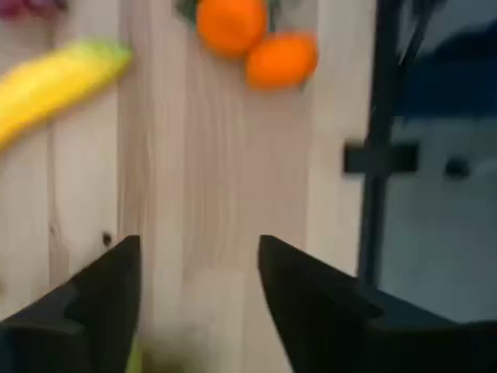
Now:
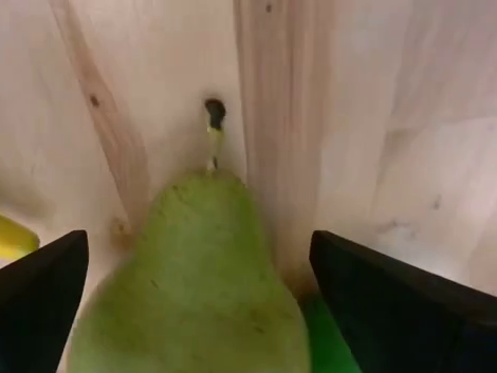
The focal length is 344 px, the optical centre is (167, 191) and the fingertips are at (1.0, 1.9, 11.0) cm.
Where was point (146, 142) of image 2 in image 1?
[71, 253]
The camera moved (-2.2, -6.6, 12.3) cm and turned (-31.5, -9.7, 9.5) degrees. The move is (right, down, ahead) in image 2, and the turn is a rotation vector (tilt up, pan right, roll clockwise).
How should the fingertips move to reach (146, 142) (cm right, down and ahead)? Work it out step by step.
In image 1: (71, 253)
Lens distortion: small
With the camera's turn undone = (71, 253) rotated by (31.5, 9.7, -9.5) degrees = (125, 69)
Shift in y = 69 - 142 = -73 px
Pixels from centre = 69 - 191 = -122 px
Depth = (focal length * move down - pixels from centre * move ahead) / shift = (344 * (-6.6) - (-122) * 12.3) / (-73) = (-2270.4 - (-1500.6)) / (-73) = -769.8 / (-73) = 10.5 cm
Right of the camera = (x - centre x) * depth / focal length = (146 - 167) * 10.5 / 344 = -0.6 cm
Down from the camera = (y - centre y) * depth / focal length = (142 - 191) * 10.5 / 344 = -1.5 cm
From the fingertips = (right, down, depth) - fingertips = (-0.6, -1.5, 10.5) - (1.0, 1.9, 11.0) = (-1.6, -3.4, -0.5) cm
If I closed now, would that point be between the fingertips? no
